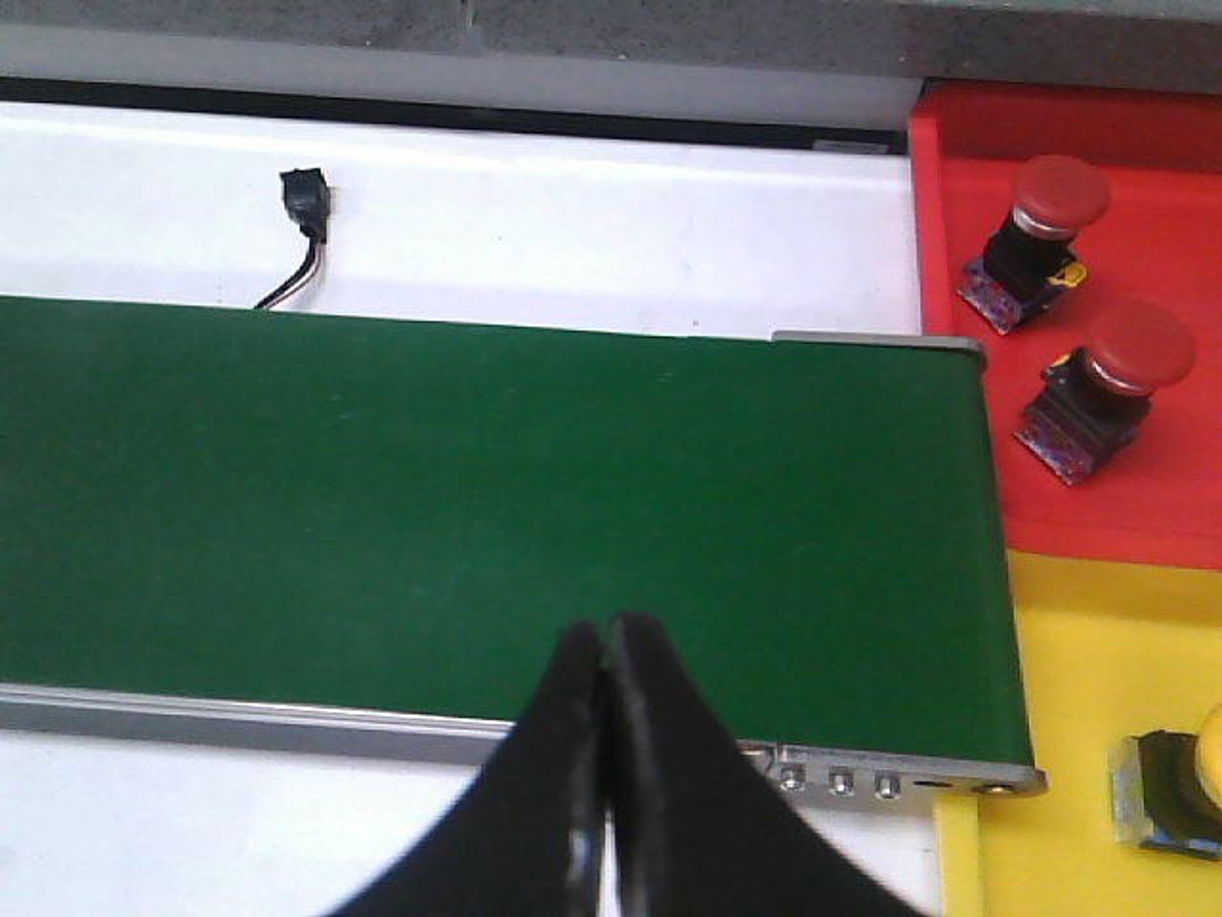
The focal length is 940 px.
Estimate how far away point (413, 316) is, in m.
0.45
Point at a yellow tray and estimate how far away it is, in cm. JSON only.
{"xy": [1117, 639], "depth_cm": 36.0}
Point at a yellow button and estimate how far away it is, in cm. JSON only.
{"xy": [1211, 734], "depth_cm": 27.3}
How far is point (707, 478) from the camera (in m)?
0.32
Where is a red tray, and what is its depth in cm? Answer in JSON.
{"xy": [1152, 507], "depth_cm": 38.5}
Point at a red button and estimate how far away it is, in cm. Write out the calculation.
Position in the image: (1062, 191)
Edges: (1016, 192), (1108, 192)
Size in the image = 1108 - 1016 = 92 px
Real size ≈ 3.5 cm
Depth = focal length × real size / size in the image = 940 × 3.5 / 92 = 35.8 cm
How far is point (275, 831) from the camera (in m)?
0.33
